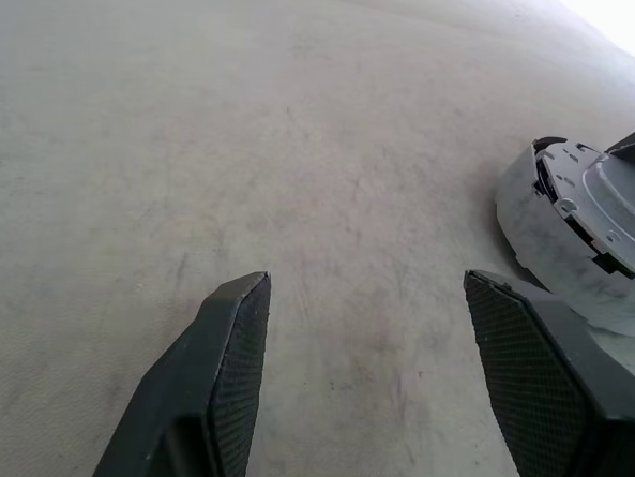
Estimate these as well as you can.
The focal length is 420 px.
Question: Ranking point (563, 253) and point (342, 115) by distance from the camera, which comes out farther? Tell me briefly.
Answer: Point (342, 115) sits farther back.

Question: What depth would a depth sensor at the camera report for point (507, 114)? Tell me briefly.
Answer: Close to 26.9 centimeters.

Question: What distance is point (282, 402) from the camera at? Tell me briefly.
Answer: Estimated at 10.3 centimeters.

Question: need distance point (230, 195) to point (336, 379)
Tell me briefly.
Answer: roughly 7.1 centimeters

Question: Distance between point (563, 253) and point (282, 402) please
Tell me briefly.
Answer: Roughly 12.0 centimeters.

Question: Who's farther from the camera here, point (336, 379) or point (230, 195)? Tell me briefly.
Answer: That's point (230, 195).

